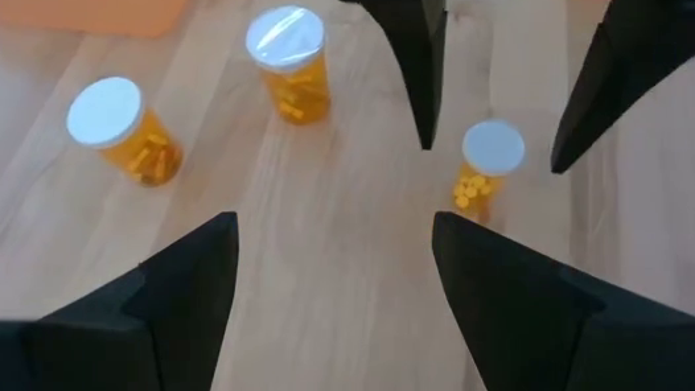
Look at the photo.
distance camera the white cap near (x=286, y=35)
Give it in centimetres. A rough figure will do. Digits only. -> 24
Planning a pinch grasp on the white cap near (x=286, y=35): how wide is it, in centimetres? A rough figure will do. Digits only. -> 4
